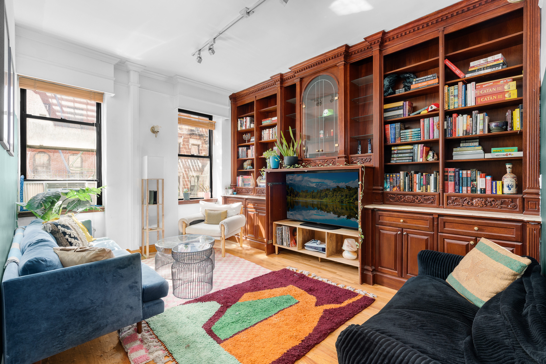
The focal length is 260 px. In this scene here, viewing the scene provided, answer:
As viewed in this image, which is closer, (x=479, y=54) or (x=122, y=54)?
(x=479, y=54)

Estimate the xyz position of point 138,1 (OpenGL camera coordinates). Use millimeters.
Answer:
(-1319, 1768, -2527)

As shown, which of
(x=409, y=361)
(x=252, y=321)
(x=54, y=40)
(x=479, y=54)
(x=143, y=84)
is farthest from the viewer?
(x=143, y=84)

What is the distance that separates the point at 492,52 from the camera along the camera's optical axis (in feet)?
8.68

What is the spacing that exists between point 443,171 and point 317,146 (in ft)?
5.29

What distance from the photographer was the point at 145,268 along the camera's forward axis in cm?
234

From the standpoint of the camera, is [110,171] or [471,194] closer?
[471,194]

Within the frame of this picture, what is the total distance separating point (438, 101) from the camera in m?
2.88

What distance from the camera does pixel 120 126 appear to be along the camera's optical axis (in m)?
3.90

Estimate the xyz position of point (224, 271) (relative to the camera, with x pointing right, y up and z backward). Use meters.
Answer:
(-0.63, -1.16, -3.35)

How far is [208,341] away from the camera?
1911 millimetres

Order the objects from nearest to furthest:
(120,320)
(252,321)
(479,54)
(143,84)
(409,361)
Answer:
(409,361) < (120,320) < (252,321) < (479,54) < (143,84)

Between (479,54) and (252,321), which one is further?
(479,54)

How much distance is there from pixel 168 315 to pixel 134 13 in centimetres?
303

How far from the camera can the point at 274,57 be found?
12.1 feet

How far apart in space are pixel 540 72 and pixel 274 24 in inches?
97.8

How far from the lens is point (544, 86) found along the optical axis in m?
1.76

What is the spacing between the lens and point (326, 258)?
350 centimetres

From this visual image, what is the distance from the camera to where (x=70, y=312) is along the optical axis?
155 cm

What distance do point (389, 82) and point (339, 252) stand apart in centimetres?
233

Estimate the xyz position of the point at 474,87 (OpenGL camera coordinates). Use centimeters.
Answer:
(200, 94, -257)

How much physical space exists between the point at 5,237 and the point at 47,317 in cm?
78

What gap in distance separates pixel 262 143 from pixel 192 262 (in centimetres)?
281
